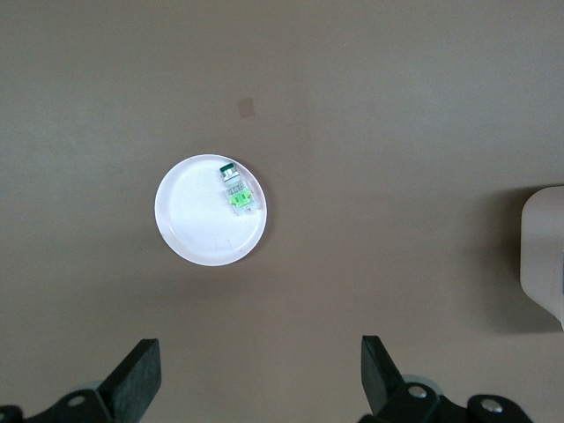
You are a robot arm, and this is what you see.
Query: Would the white plate at (198,224) make it through a 0.42m-wide passage? True or false?
Result: True.
Query: What depth would a depth sensor at the camera report for the white plate at (198,224)? (Unit: metres)
Result: 0.578
